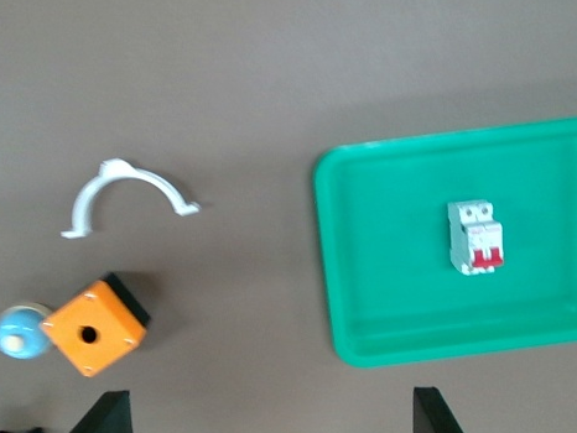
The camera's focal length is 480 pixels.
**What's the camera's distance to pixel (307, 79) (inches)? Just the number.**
20.4

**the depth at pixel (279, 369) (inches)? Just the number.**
23.5

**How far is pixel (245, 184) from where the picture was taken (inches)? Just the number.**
21.5

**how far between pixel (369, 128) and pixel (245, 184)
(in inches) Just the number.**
6.0

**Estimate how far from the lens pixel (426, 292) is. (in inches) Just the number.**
22.5

